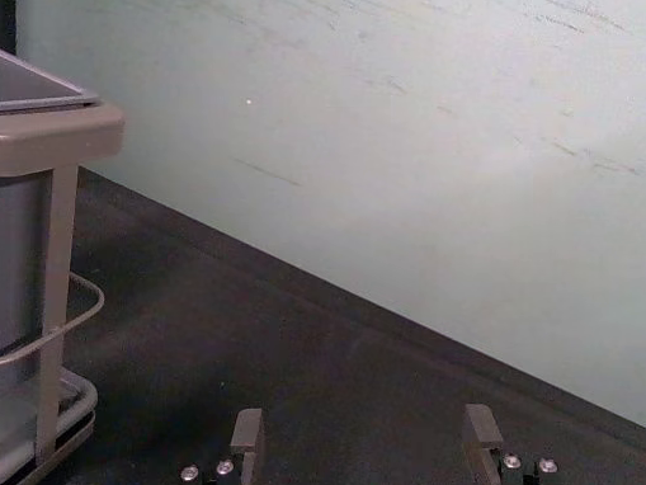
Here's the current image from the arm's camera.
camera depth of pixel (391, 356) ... 37.1cm
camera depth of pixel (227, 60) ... 71.1cm
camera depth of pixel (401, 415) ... 32.3cm
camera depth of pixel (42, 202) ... 16.1cm
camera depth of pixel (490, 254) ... 69.1cm
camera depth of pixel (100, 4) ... 74.3cm
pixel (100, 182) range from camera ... 45.9cm
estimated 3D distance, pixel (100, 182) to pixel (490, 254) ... 49.9cm
